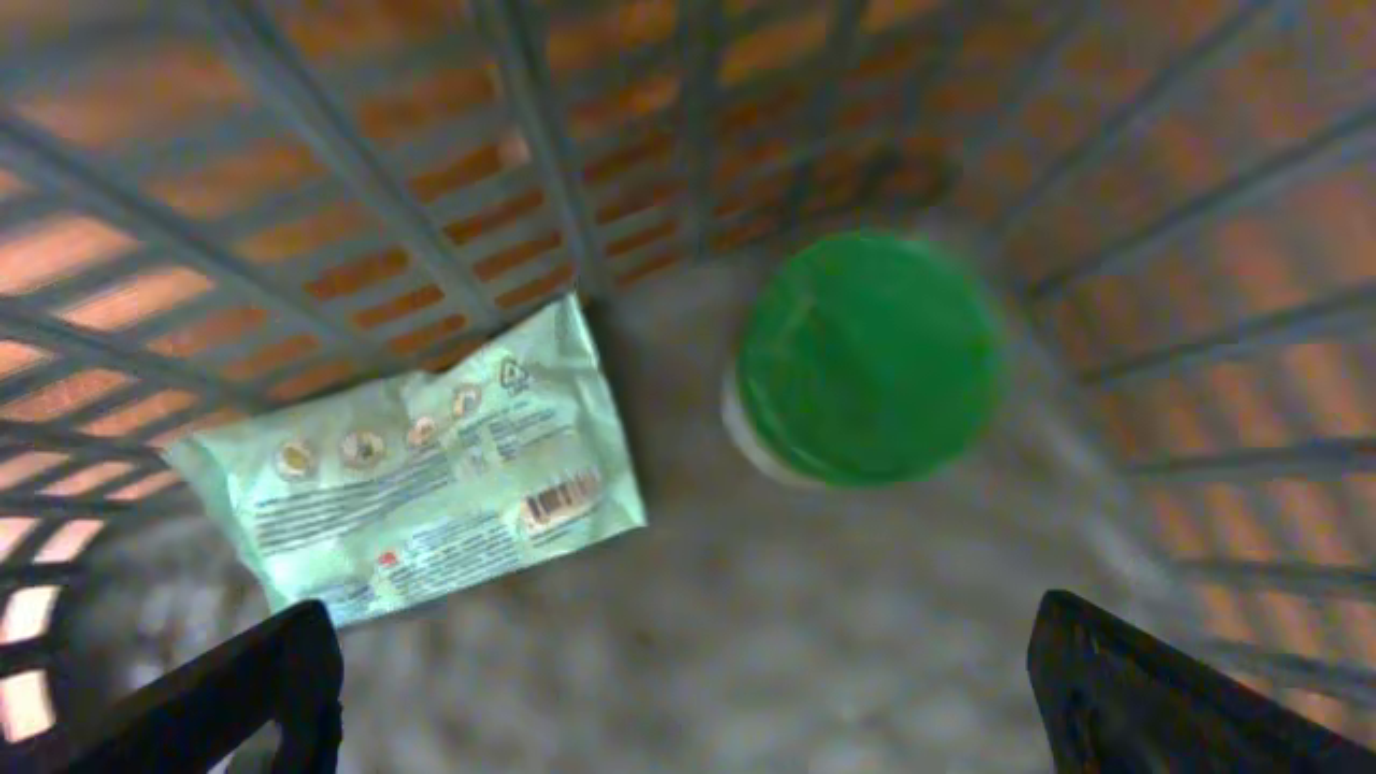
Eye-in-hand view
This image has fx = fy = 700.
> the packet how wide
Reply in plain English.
roughly 0.071 metres
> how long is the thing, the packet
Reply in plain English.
Around 0.119 metres long.
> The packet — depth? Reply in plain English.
About 0.215 metres.
